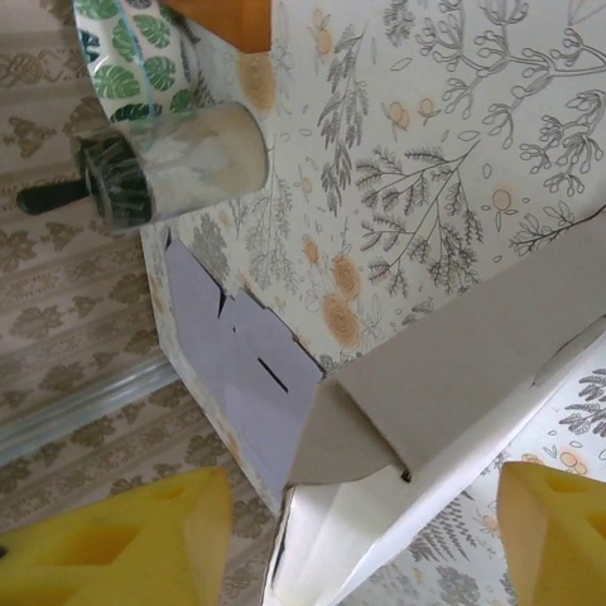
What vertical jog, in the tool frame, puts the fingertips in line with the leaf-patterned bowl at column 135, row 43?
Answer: Up: 0.090 m.
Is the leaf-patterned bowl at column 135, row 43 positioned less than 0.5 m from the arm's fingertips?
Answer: Yep.
